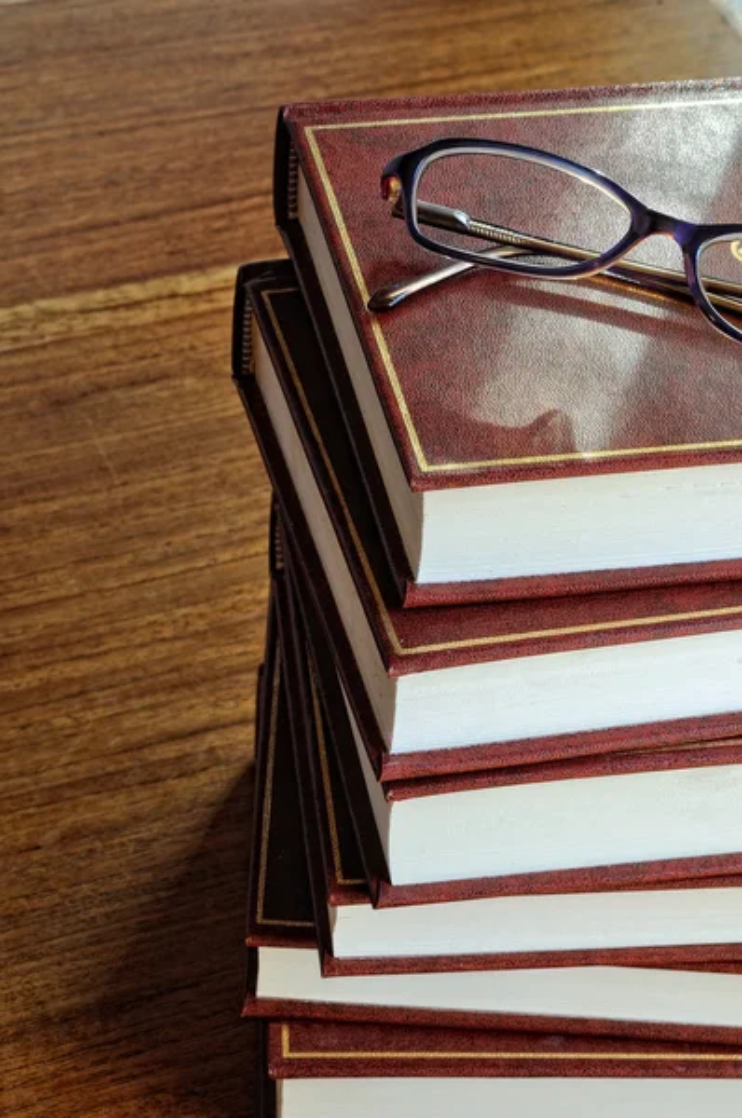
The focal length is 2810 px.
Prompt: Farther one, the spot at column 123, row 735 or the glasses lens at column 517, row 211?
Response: It would be the spot at column 123, row 735.

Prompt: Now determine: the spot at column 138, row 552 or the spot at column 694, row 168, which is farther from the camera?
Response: The spot at column 138, row 552 is the more distant one.

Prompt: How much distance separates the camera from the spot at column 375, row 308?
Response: Around 63.1 cm.

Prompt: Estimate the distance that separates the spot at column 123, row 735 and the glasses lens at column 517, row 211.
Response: About 22.5 cm, straight-line.

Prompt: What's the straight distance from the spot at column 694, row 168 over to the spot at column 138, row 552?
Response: About 24.9 cm.

